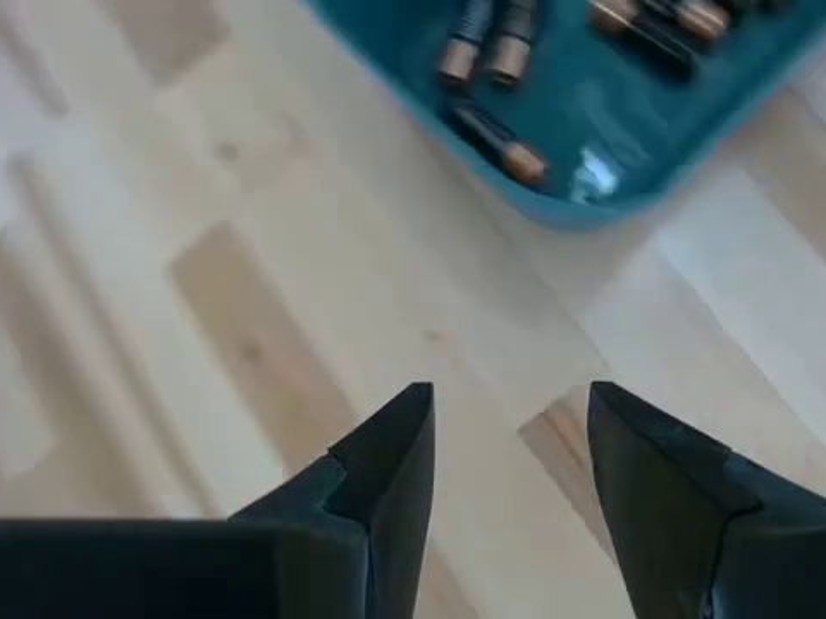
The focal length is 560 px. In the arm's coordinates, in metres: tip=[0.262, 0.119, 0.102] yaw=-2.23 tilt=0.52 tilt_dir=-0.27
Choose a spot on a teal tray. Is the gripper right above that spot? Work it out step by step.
Teal tray: at (622, 126)
Going straight down, the gripper lands at: (543, 397)
Offset right in the picture ≈ 0.032 m
Offset up in the picture ≈ 0.107 m
Picture right, in the arm's axes = (cos(yaw), sin(yaw)) = (cos(-2.23), sin(-2.23)) = (-0.612, -0.790)
Picture up, in the arm's axes = (-sin(yaw), cos(yaw)) = (0.790, -0.612)
Move = offset right × picture right + offset up × picture up = 0.032 × (-0.612, -0.790) + 0.107 × (0.790, -0.612) = (0.065, -0.091) m
Target = tip + move = (0.262, 0.119) + (0.065, -0.091) = (0.327, 0.028) m
Distance to move = √(0.065² + (-0.091)²) = 0.112 m
Lined up (within 0.02 m)? 0.112 ≥ 0.02, so no
